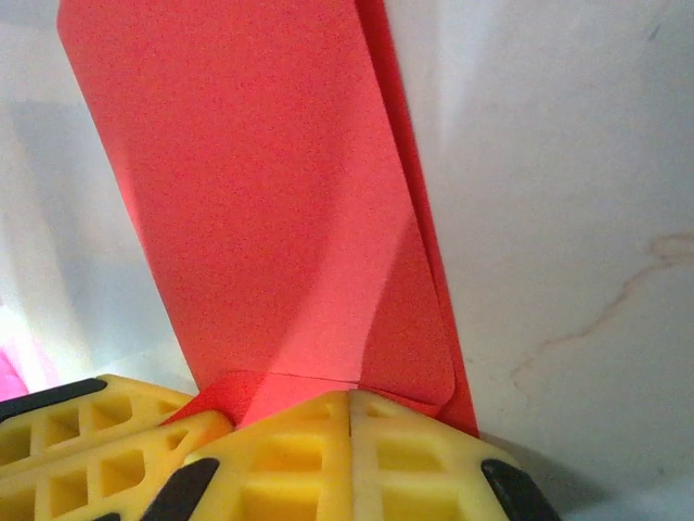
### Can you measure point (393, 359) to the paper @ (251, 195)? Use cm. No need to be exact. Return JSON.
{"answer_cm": 5}

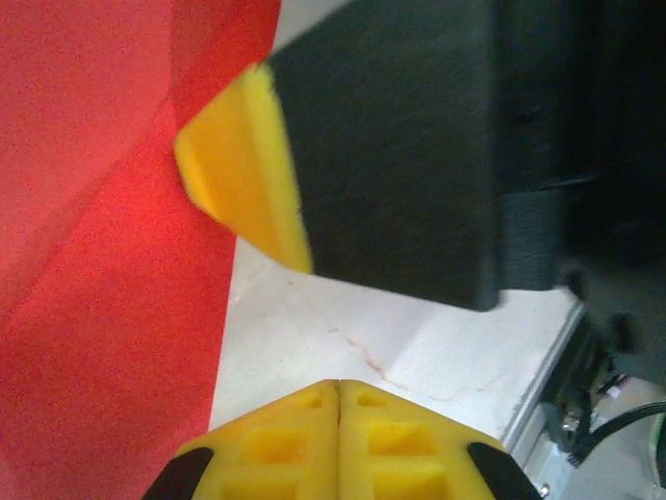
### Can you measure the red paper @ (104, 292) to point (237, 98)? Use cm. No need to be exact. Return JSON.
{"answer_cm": 5}

